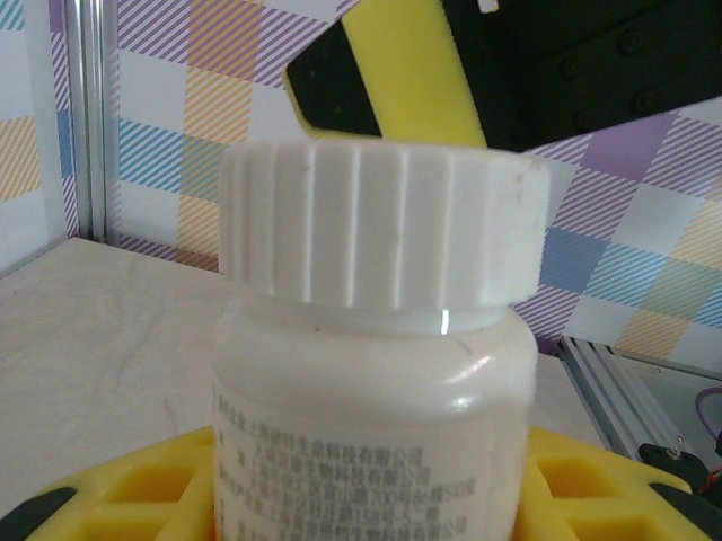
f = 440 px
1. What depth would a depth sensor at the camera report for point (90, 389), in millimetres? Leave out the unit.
397
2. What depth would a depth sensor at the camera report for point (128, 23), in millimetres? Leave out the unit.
551
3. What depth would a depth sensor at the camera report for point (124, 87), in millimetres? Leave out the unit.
585
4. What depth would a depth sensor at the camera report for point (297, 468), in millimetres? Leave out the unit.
54
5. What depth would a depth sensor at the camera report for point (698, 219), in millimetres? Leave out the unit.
597
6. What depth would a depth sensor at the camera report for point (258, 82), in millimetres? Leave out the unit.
571
